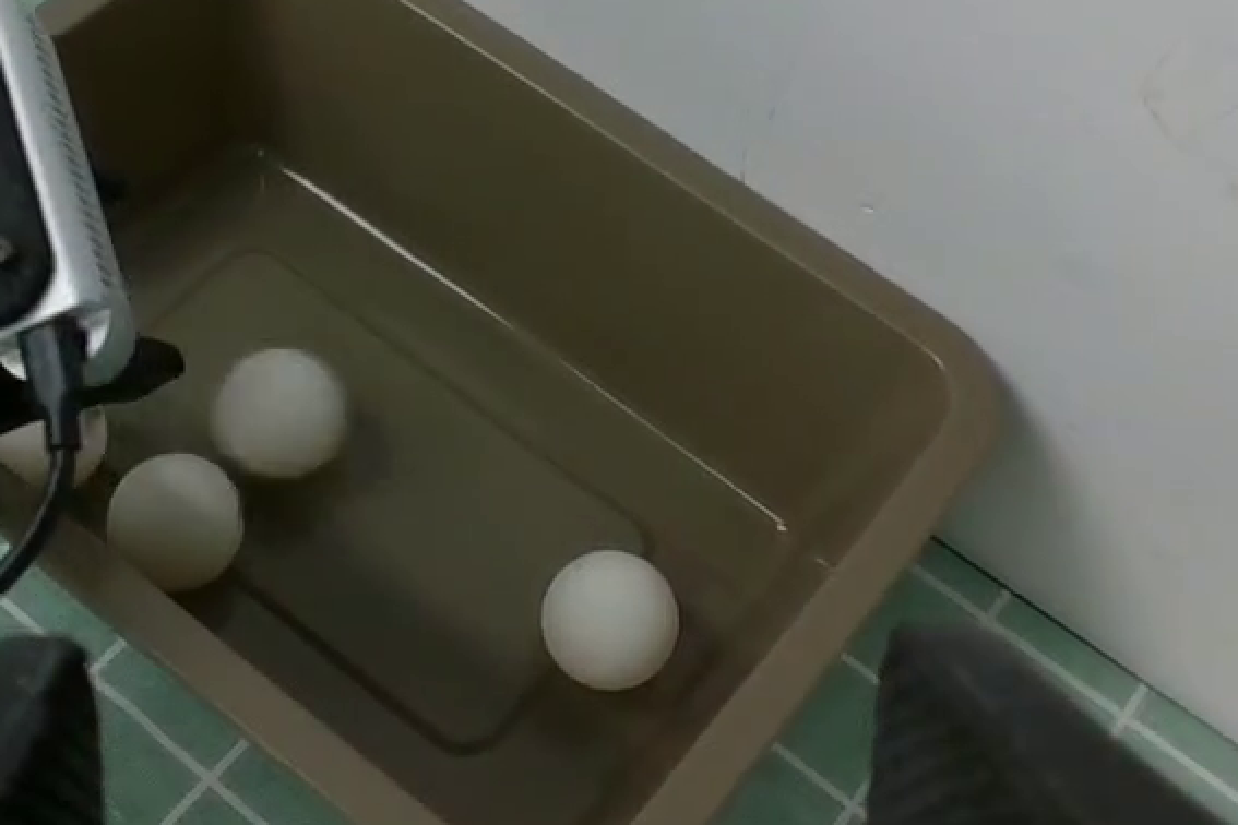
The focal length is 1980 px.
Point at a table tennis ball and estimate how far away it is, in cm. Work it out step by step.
Location: (612, 601)
Opposite edges: (561, 571), (658, 669)
Apparent span = sqrt((658 - 561)^2 + (669 - 571)^2) = 138 px
True span ≈ 3.9 cm
Depth = focal length * true span / apparent span = 1980 * 3.9 / 138 = 56.0 cm
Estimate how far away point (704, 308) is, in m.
0.608
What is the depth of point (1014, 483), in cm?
60.1
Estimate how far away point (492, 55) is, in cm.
61.2
